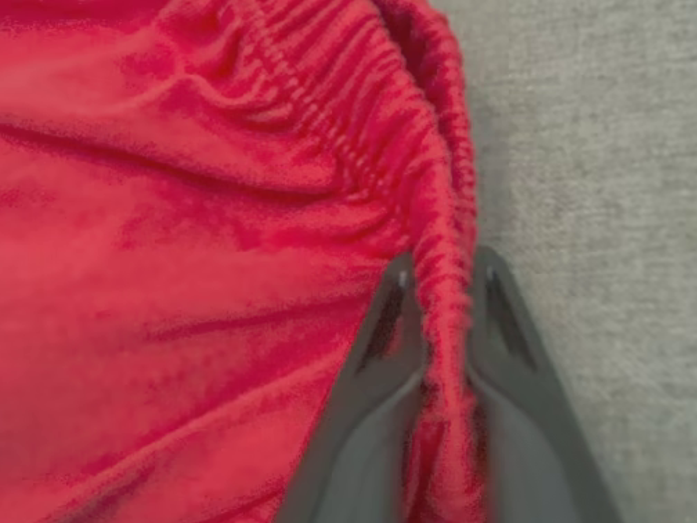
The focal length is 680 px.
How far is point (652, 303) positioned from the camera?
3.56 inches

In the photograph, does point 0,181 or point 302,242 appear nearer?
point 302,242

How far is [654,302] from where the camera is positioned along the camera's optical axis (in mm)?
91

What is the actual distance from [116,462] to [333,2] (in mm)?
79

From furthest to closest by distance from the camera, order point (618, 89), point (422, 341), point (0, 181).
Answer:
point (0, 181), point (618, 89), point (422, 341)

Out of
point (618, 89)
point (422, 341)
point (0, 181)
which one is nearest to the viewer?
point (422, 341)

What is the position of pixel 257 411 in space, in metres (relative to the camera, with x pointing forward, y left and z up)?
(0.103, 0.013, -0.022)

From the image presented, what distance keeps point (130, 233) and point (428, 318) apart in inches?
2.34

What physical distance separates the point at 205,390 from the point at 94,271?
0.095 feet

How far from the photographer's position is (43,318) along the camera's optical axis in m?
0.117

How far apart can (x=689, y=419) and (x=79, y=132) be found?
109 millimetres

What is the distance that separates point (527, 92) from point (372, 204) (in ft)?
0.111

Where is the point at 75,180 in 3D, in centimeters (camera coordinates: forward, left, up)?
(12.8, 4.9, 1.5)

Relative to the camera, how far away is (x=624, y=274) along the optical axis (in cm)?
9.4

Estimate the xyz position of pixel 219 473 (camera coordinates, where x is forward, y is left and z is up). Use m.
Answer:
(0.102, 0.018, -0.030)

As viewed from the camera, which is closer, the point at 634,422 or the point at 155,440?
the point at 634,422

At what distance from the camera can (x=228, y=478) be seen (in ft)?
0.331

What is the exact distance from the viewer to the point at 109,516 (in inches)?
4.26

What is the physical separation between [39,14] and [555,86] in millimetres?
107

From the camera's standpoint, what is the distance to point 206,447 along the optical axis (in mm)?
104

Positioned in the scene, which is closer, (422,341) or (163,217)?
(422,341)

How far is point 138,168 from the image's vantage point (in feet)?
0.409

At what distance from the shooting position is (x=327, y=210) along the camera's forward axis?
0.366ft
